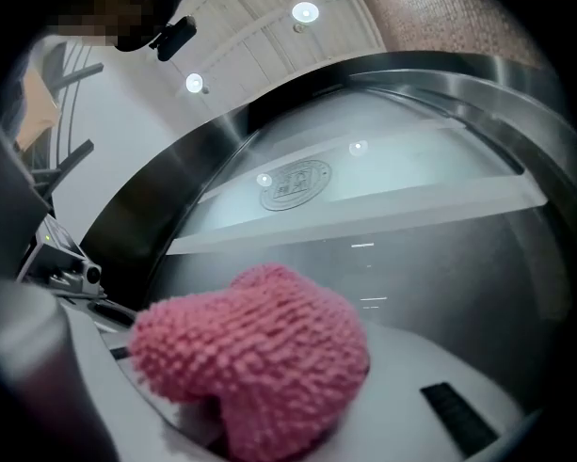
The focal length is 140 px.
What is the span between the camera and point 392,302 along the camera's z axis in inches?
3.10

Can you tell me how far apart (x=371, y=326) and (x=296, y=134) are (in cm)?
48.9

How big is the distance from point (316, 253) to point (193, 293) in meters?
0.184

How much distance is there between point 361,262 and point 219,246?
196mm

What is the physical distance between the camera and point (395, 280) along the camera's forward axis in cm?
8.6

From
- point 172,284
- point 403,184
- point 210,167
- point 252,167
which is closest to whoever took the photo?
point 403,184

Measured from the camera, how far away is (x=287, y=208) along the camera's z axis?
0.190m

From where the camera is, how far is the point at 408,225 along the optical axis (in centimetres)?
10.3

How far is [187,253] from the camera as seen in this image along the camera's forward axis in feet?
0.817

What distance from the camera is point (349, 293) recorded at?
97mm

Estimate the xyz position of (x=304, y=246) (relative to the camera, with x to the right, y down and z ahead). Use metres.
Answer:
(0.016, 0.016, 0.140)

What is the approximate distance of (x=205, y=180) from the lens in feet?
1.757

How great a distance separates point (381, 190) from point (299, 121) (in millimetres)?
544

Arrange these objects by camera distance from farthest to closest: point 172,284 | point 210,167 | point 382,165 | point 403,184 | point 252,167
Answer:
point 210,167 → point 252,167 → point 172,284 → point 382,165 → point 403,184

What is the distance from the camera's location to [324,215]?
0.154m

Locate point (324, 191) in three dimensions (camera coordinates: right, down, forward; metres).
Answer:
(0.046, -0.051, 0.178)

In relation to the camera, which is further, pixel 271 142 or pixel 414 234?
pixel 271 142

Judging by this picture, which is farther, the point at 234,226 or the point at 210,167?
the point at 210,167

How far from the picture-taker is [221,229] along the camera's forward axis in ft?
0.783

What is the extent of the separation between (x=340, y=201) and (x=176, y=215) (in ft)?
1.780

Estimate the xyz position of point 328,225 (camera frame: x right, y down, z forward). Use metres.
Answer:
(0.040, -0.006, 0.143)

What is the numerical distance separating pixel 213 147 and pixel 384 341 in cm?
85.5

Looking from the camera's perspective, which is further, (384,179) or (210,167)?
(210,167)
